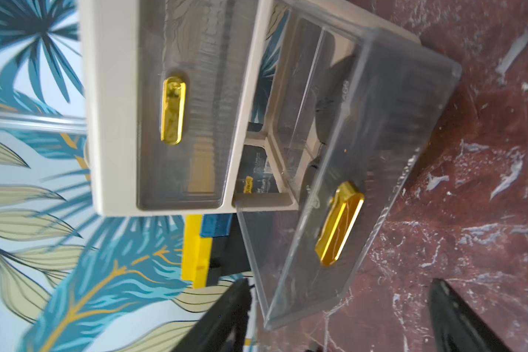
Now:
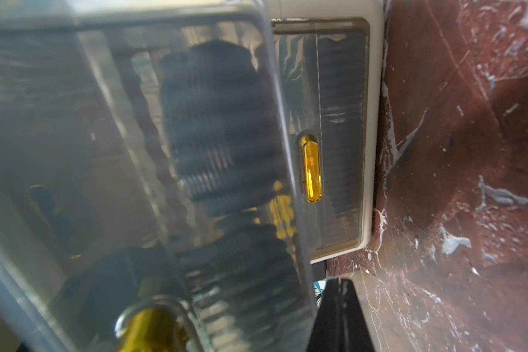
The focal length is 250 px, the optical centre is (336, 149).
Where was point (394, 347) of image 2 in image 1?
[358, 285]
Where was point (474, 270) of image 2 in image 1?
[448, 193]
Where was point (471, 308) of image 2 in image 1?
[442, 216]
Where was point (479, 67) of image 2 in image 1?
[470, 86]
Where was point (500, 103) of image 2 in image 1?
[479, 103]
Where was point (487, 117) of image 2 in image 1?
[470, 110]
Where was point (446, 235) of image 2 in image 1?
[432, 178]
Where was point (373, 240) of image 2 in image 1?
hidden
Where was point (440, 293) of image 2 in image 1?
[418, 218]
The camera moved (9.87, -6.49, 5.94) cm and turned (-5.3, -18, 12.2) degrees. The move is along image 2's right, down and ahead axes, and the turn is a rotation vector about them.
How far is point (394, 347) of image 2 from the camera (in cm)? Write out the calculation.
Same point in image 1: (358, 285)
Lens distortion: small, but non-square pixels can throw off triangulation
Depth ~ 23.8 cm
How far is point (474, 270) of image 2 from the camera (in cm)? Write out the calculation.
Same point in image 1: (448, 193)
Lens distortion: small, but non-square pixels can throw off triangulation
Depth ~ 11.8 cm
